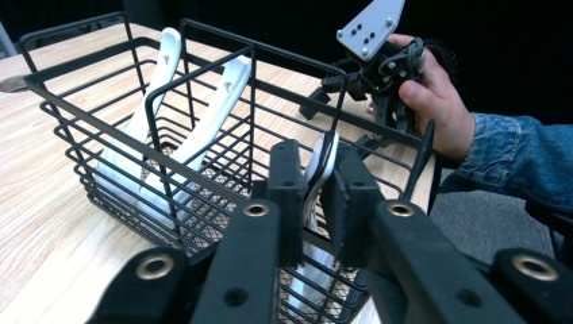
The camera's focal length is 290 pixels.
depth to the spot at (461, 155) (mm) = 322
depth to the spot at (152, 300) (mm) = 49
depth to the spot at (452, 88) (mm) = 299
